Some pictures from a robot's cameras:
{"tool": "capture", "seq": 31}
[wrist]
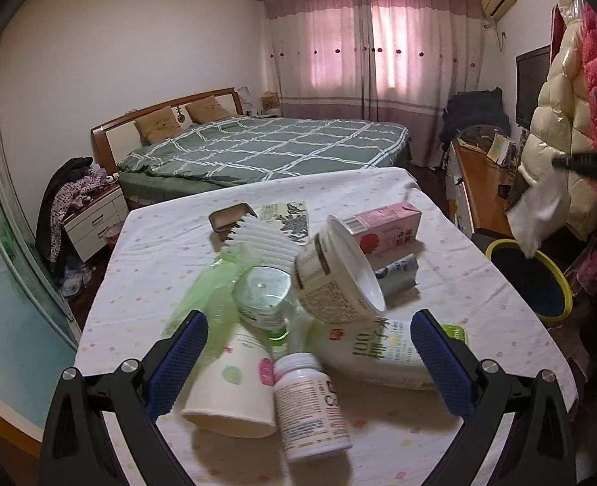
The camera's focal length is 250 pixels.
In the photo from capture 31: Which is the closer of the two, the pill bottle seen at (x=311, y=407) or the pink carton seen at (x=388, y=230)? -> the pill bottle
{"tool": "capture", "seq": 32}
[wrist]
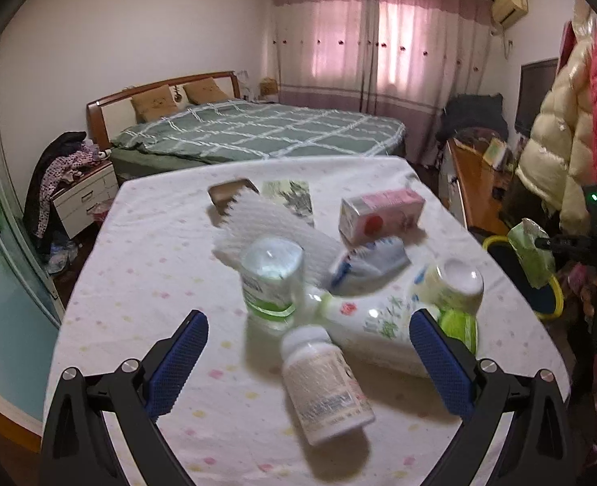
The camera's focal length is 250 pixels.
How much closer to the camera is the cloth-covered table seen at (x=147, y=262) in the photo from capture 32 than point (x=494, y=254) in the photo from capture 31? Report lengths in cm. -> 12.1 centimetres
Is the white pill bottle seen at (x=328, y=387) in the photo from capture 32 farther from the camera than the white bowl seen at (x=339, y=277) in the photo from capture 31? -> no
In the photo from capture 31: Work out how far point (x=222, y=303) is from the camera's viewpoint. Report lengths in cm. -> 19.0 centimetres
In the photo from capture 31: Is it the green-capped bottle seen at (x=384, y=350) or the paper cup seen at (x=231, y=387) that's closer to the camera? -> the paper cup
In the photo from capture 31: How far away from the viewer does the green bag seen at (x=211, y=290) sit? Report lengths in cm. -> 20.0 centimetres
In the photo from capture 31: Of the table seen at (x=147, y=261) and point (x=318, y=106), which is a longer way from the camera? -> point (x=318, y=106)
